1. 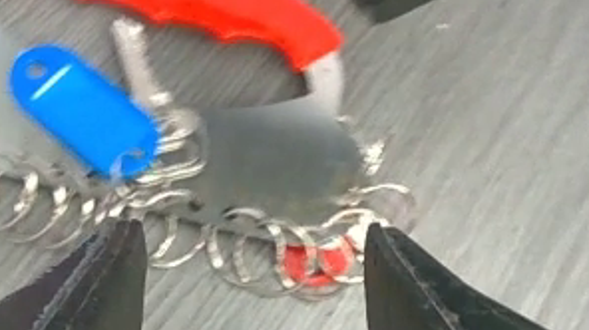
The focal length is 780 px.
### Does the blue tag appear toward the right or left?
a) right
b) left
b

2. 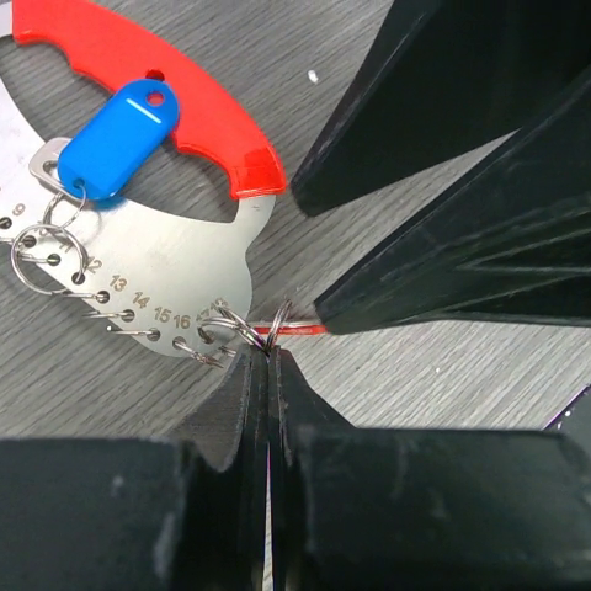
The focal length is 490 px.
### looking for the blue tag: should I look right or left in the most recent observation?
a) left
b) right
a

